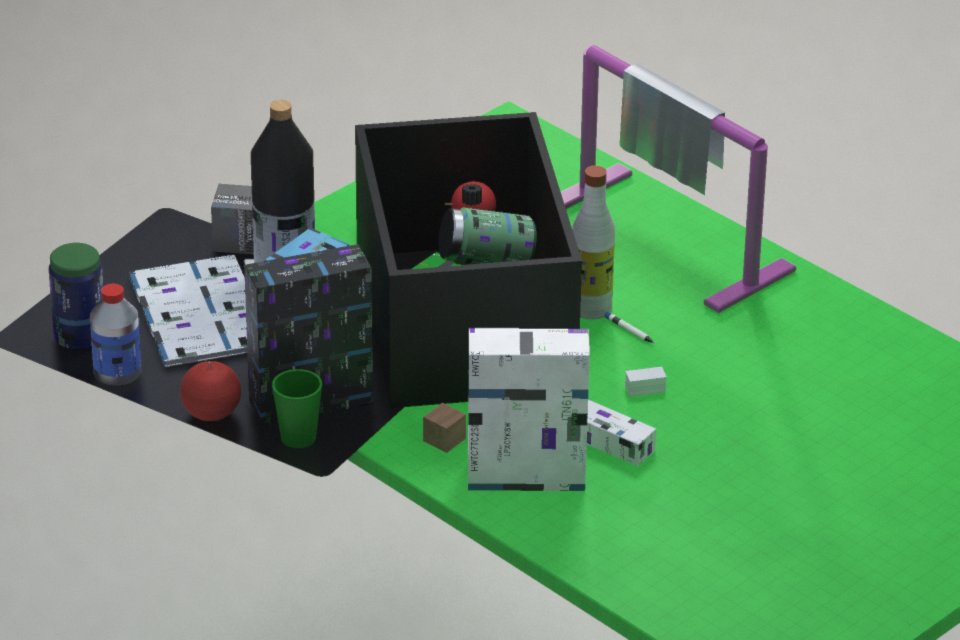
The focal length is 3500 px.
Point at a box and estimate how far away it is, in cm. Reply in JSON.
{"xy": [310, 326], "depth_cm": 468.6}
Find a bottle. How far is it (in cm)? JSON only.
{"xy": [115, 338], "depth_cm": 477.8}
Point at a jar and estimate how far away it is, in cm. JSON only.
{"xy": [74, 293], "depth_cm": 482.9}
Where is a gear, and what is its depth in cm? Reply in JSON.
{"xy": [472, 194], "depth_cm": 492.0}
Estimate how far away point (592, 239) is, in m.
4.88
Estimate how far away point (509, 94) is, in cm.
717.9
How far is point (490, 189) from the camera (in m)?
4.98
